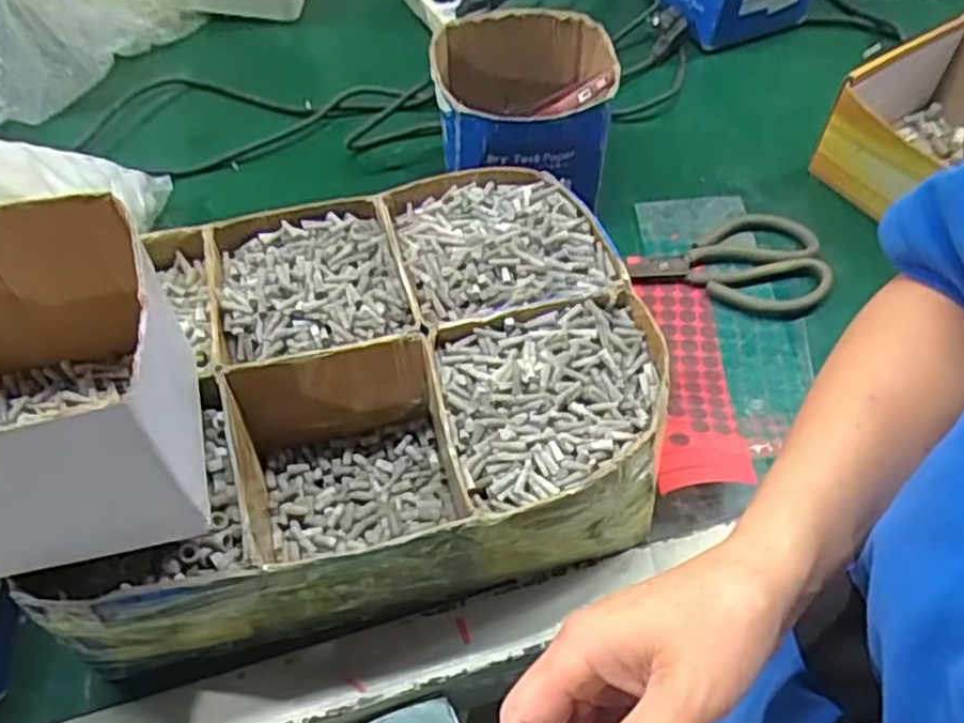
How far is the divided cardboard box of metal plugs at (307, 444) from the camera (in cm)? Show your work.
Edges: (12, 581), (661, 448)
Real size ≈ 45.2 cm
Size in the image = √((661 - 12)² + (581 - 448)²) = 662 px
Focal length ≈ 760 px
Distance = focal length · real size / size in the image = 760 · 45.2 / 662 = 51.9 cm
